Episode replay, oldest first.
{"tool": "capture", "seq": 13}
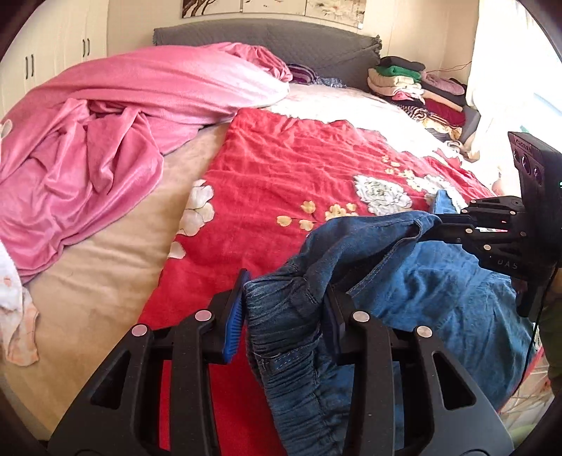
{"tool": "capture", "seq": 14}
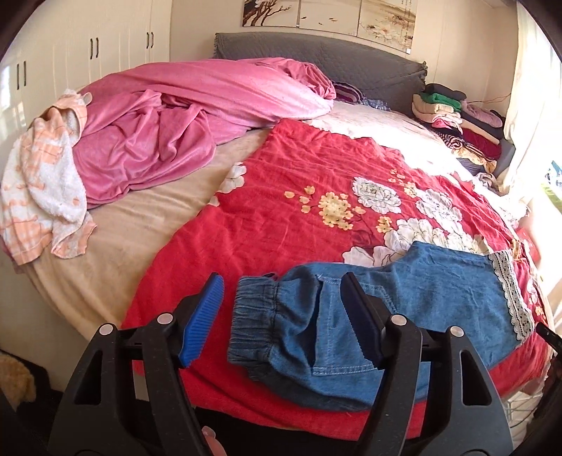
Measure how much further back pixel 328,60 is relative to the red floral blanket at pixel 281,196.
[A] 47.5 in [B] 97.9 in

A

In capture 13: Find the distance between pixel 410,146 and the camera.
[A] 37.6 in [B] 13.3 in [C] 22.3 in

C

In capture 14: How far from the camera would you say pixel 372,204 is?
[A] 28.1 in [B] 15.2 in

B

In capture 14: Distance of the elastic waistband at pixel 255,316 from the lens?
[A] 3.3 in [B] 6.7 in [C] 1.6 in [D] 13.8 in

B

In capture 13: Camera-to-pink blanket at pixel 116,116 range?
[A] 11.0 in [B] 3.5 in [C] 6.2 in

A

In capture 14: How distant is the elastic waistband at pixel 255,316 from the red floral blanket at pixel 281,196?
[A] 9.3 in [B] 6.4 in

A

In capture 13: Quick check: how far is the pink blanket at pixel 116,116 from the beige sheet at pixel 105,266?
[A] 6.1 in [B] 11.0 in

B

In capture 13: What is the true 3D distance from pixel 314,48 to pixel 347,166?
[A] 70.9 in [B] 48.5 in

A

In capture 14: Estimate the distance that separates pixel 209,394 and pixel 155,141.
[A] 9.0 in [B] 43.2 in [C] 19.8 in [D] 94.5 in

C

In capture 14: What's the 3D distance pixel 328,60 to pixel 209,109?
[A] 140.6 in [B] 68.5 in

B

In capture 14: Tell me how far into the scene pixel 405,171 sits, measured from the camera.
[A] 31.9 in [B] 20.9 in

B

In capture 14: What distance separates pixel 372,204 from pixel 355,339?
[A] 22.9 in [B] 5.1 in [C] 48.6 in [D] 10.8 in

D

